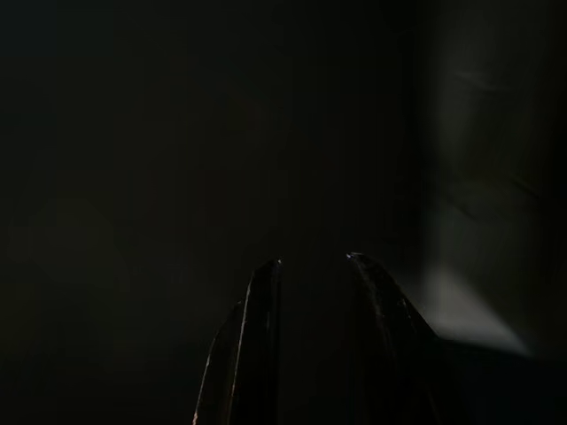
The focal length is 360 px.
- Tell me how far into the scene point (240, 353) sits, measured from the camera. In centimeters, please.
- About 7.0 centimeters
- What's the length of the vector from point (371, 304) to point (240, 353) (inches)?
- About 1.3 inches
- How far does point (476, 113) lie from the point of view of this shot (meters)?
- About 0.842 meters
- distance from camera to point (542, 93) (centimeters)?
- About 81.9 centimeters
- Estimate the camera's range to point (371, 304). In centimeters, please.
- About 8.2 centimeters
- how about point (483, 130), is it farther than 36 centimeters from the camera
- Yes
